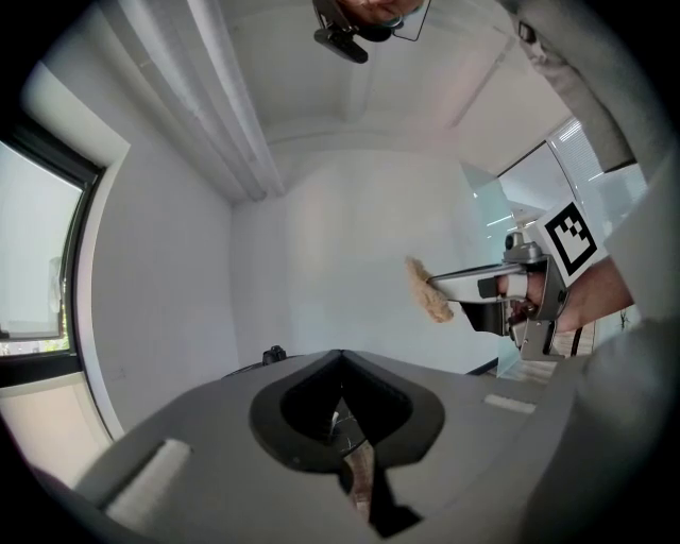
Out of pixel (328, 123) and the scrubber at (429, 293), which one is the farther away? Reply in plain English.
I'd go with pixel (328, 123).
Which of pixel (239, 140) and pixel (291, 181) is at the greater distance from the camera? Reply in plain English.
Farther: pixel (291, 181)
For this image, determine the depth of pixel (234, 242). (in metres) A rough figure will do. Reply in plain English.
I'd say 1.2 meters.
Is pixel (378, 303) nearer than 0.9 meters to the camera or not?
Nope.
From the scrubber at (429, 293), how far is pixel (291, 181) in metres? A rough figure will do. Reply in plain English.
Best guess: 1.5 meters.
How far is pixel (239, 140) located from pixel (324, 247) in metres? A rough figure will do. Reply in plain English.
0.9 meters
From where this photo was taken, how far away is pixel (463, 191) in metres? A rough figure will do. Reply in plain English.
Roughly 1.3 meters.
